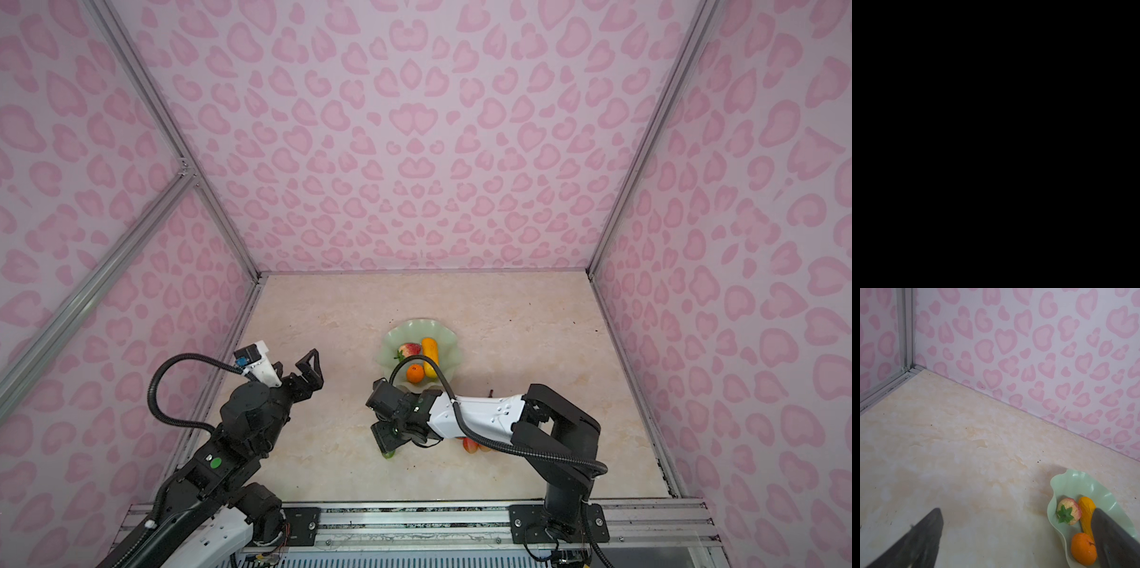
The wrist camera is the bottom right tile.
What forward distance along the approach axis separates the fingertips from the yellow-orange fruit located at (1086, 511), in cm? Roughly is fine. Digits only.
18
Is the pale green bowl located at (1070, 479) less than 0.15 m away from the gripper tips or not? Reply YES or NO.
NO
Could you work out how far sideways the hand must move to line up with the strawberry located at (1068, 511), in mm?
right by 116
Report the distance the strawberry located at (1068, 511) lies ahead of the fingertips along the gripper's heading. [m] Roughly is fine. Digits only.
0.16
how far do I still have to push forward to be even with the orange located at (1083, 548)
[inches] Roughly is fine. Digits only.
4
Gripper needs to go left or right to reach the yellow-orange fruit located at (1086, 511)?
right
